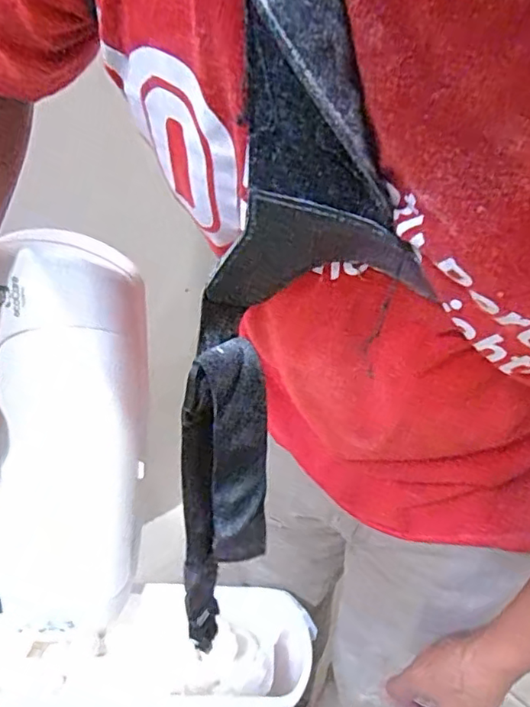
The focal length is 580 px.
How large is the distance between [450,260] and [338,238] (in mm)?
55

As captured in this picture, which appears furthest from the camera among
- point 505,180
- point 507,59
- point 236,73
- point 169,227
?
point 169,227

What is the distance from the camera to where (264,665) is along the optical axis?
670mm

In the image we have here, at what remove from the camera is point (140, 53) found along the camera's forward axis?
0.853 ft

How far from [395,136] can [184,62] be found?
9.6cm

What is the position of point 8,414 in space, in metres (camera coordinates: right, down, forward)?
(-0.223, 0.055, 0.491)

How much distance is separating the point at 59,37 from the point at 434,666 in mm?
504

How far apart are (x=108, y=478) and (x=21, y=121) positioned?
305 millimetres

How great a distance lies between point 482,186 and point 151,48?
14.7 centimetres

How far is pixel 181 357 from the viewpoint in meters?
1.09

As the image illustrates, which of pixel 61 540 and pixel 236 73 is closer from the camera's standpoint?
pixel 236 73

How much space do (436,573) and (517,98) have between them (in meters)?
0.45

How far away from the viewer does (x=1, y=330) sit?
0.48 meters

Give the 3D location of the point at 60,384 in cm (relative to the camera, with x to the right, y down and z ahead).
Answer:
(-17.8, 2.9, 49.8)

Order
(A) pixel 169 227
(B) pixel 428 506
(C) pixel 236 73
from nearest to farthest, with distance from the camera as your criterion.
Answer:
(C) pixel 236 73 < (B) pixel 428 506 < (A) pixel 169 227

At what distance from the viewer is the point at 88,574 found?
570mm

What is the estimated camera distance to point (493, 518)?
0.47 meters

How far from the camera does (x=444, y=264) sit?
22.4 cm

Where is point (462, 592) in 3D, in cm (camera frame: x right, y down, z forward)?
(17.9, 21.8, 51.2)

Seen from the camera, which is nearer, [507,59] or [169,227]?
[507,59]

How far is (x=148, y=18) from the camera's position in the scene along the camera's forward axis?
0.811 feet

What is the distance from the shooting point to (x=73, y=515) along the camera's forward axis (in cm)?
54.9

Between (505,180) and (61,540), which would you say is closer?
(505,180)
